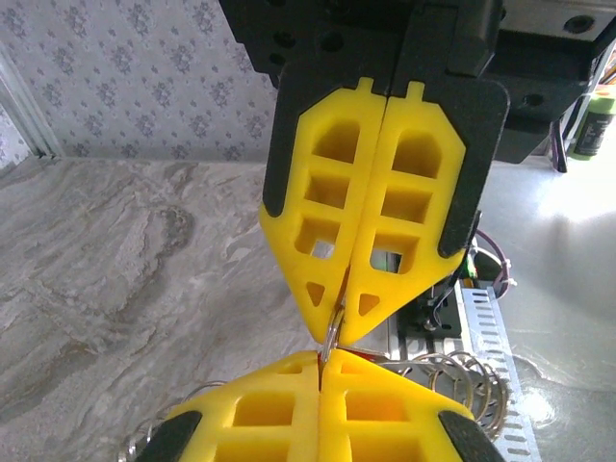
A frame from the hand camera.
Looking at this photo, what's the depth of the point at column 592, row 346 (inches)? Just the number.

15.8

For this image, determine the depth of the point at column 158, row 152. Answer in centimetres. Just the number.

81.2

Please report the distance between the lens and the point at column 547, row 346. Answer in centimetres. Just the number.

40.4

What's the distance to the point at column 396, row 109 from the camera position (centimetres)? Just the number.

8.5

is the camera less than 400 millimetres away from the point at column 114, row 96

no

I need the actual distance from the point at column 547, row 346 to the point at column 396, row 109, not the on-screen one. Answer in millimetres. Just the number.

424

